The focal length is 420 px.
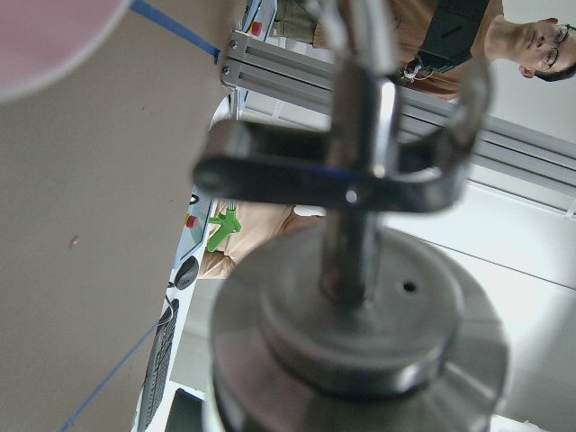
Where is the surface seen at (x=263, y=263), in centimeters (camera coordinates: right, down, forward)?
(-0.9, 1.7, 14.6)

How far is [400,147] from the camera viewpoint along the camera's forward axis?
11.7 cm

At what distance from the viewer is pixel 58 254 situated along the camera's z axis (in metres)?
0.303

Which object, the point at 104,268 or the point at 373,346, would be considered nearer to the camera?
the point at 373,346

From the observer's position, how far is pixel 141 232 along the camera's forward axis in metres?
0.454

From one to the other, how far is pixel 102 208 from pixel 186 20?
0.191 m

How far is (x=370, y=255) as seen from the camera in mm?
120

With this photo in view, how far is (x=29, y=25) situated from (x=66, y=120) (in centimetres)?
6.7

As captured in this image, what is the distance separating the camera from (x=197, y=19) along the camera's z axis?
1.350 feet

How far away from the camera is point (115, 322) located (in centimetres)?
46.7

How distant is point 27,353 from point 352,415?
0.289 m

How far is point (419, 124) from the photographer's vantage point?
0.520 meters

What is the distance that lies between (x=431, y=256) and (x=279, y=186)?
0.224 ft

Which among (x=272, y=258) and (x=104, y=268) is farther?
(x=104, y=268)

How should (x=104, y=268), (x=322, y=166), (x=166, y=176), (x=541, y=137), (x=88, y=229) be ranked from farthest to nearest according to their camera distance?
(x=541, y=137) > (x=166, y=176) > (x=104, y=268) > (x=88, y=229) > (x=322, y=166)

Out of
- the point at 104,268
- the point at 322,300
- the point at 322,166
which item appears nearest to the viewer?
the point at 322,166

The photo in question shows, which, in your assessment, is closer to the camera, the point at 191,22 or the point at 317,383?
the point at 317,383

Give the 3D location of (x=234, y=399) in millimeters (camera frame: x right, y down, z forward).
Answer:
(-15, 51, 115)

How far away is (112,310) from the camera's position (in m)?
0.446

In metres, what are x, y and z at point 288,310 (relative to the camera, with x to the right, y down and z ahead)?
(0.000, 0.030, 0.128)

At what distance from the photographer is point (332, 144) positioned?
0.111m

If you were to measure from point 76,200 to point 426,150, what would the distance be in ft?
0.876

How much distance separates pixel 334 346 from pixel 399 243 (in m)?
0.048
